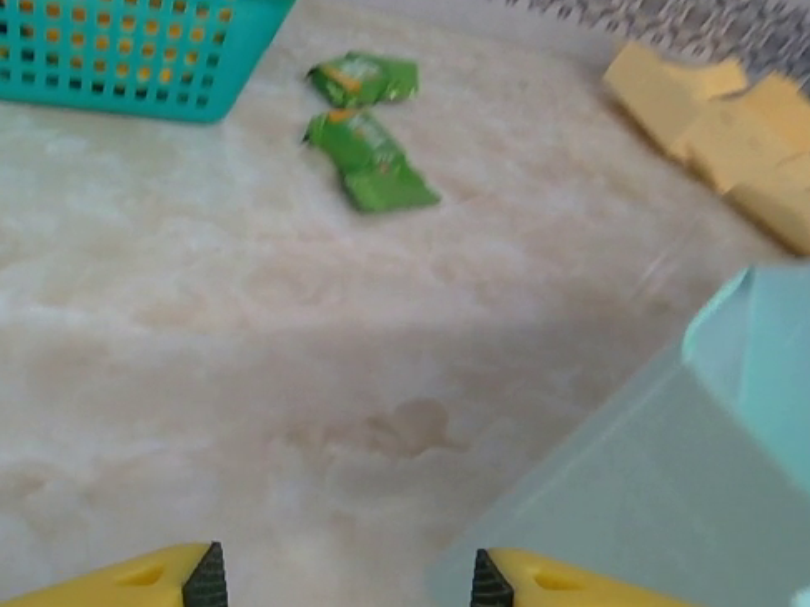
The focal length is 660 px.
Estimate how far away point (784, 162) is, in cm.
64.4
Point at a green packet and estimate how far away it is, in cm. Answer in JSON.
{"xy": [380, 180], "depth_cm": 37.1}
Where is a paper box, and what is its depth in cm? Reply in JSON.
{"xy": [694, 488], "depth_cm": 12.6}
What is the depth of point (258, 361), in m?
0.272
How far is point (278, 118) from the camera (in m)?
0.400
